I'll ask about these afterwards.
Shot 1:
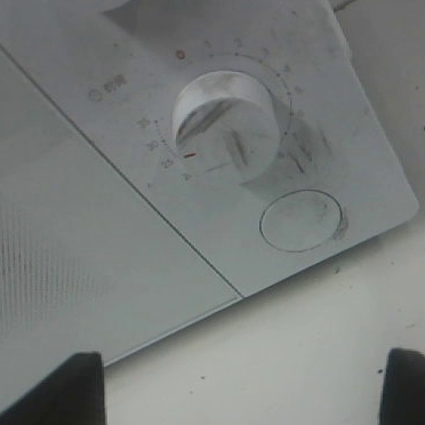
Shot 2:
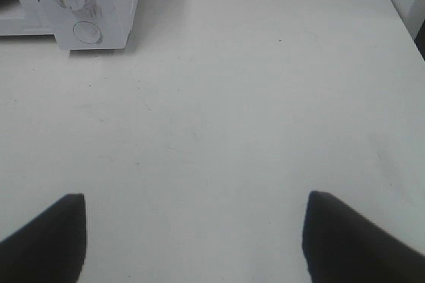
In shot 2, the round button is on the left.
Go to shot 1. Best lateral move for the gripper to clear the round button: left.
